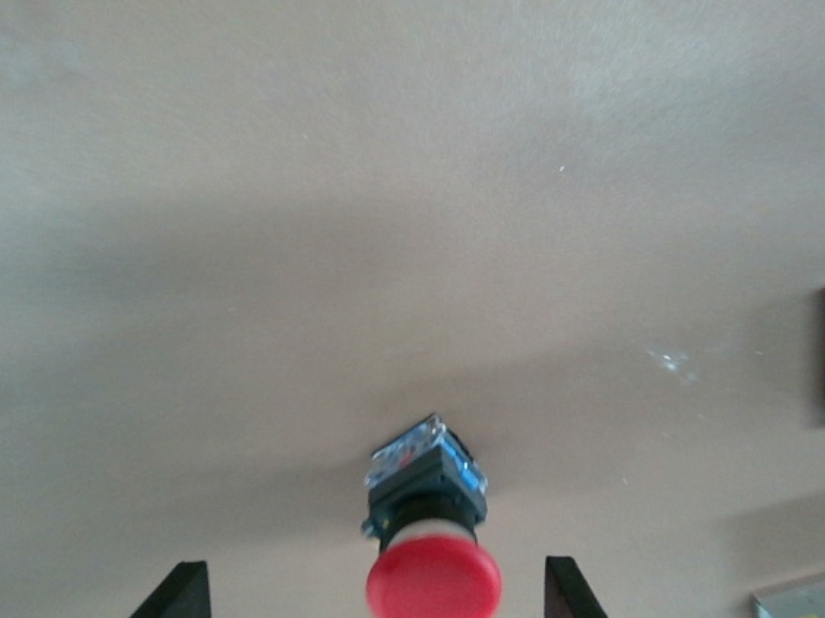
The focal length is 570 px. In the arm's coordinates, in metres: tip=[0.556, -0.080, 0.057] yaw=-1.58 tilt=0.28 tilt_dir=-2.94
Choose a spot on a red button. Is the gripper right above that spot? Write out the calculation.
Red button: at (433, 586)
Spot straight below the gripper: (380, 572)
Error right in the picture ≈ 0.014 m
Error up in the picture ≈ 0.000 m
Picture right, in the arm's axes = (cos(yaw), sin(yaw)) = (cos(-1.58), sin(-1.58)) = (-0.009, -1.000)
Picture up, in the arm's axes = (-sin(yaw), cos(yaw)) = (1.000, -0.009)
Move = error right × picture right + error up × picture up = 0.014 × (-0.009, -1.000) + 0.000 × (1.000, -0.009) = (0.000, -0.014) m
New position = tip + move = (0.556, -0.080) + (0.000, -0.014) = (0.556, -0.094) m
Distance to move = √(0.000² + (-0.014)²) = 0.014 m
Lined up (within 0.02 m)? 0.014 < 0.02, so yes
